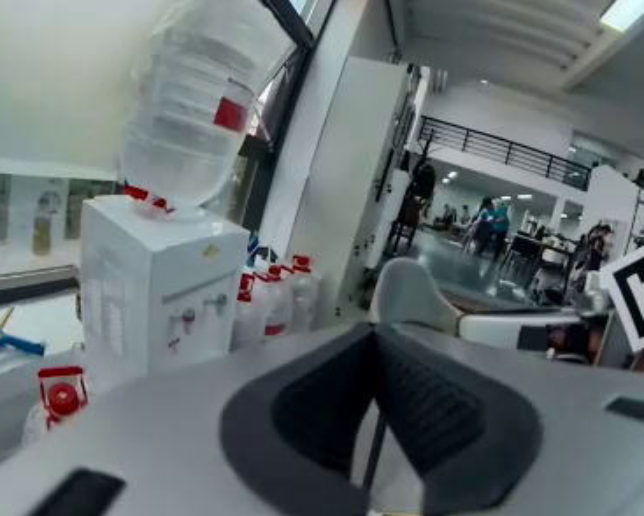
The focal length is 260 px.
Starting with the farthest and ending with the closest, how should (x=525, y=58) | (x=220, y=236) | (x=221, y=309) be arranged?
(x=525, y=58) > (x=221, y=309) > (x=220, y=236)

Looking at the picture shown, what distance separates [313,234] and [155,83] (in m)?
1.340

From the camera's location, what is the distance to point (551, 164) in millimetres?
3928

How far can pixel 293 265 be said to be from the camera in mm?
1565

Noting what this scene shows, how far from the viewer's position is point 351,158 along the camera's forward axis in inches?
59.66

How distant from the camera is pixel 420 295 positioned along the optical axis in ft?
3.606

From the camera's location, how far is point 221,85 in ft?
1.431

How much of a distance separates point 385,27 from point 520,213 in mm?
4710

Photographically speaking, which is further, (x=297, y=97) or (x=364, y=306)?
(x=364, y=306)

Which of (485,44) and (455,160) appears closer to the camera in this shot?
(485,44)

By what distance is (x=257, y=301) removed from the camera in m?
1.190

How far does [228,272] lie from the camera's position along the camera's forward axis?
26.29 inches

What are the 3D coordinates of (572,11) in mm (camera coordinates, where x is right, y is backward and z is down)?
(1816, -838, -1763)

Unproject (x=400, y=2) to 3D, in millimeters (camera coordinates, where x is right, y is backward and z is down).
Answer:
(598, -1544, -2197)

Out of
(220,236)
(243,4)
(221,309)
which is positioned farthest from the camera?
(221,309)

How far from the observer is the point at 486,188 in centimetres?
463.1

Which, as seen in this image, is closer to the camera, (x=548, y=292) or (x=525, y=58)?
(x=525, y=58)

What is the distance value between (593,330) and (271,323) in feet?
4.316

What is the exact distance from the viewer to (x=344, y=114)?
1473 mm

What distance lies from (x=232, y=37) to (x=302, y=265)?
129.5cm

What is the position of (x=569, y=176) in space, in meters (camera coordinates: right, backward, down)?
(5.115, -3.833, -1.471)

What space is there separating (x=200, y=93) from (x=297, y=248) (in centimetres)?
134.9

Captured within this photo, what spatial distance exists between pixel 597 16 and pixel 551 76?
0.970m
